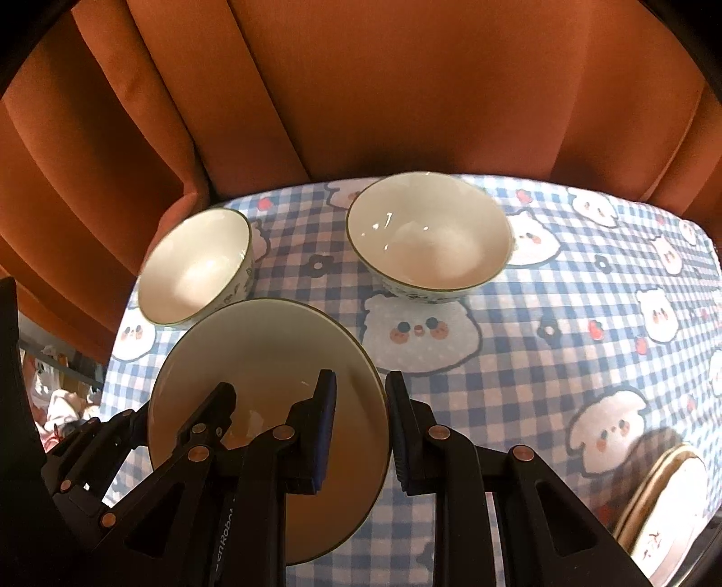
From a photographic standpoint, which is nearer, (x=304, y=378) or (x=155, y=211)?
(x=304, y=378)

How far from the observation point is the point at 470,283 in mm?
203

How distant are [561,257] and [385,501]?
0.297 meters

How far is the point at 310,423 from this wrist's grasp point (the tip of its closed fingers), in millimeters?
50

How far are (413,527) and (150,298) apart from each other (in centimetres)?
29.1

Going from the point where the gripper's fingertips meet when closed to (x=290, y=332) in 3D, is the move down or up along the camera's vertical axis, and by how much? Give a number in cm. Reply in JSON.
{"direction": "up", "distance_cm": 2.5}

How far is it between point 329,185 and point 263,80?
160mm

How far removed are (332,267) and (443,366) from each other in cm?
13.9

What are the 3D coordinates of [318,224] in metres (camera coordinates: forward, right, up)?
(0.298, -0.045, 0.095)

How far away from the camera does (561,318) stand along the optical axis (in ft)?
0.703

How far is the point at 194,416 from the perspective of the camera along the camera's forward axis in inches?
4.07

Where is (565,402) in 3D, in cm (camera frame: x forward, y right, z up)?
(17.9, 17.5, -7.9)

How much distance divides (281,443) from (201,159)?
334 mm

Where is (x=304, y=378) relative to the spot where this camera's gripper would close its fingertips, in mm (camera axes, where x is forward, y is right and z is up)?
(13, -30, 0)

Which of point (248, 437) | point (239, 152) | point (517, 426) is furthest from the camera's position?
point (239, 152)

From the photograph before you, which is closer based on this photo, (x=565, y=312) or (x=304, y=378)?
(x=304, y=378)

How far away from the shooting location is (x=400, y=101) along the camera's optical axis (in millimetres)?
231

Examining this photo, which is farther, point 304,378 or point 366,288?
point 366,288

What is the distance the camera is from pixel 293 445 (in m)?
0.071

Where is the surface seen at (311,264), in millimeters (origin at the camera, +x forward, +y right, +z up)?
(272, -48, 45)

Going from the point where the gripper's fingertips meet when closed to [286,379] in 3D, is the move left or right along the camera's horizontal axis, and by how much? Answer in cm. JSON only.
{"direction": "left", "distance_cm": 4.0}

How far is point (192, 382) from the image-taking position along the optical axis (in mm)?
130

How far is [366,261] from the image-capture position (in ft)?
0.582

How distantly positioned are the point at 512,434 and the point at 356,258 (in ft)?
0.697

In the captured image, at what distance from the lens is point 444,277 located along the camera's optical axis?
22.2 centimetres

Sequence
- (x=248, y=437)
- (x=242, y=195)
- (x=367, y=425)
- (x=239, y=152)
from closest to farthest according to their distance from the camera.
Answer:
(x=367, y=425) < (x=248, y=437) < (x=239, y=152) < (x=242, y=195)

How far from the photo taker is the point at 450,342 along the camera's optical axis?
219 mm
